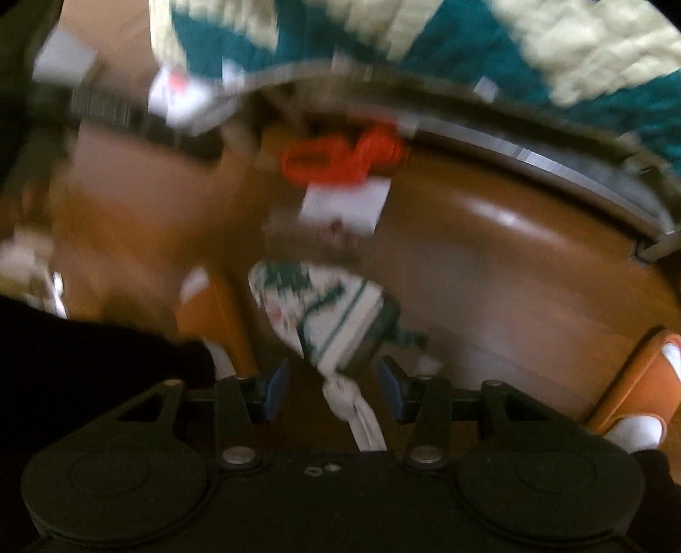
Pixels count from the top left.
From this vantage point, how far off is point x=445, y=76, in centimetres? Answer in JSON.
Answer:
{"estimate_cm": 19.4}
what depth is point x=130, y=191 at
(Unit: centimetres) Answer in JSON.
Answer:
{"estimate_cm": 69.7}
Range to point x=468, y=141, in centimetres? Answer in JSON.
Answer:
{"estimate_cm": 30.8}
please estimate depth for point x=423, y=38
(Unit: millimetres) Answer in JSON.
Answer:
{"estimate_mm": 162}
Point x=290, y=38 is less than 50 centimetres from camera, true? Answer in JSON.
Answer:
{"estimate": true}
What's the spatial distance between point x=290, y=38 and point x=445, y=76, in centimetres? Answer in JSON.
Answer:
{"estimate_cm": 14.6}
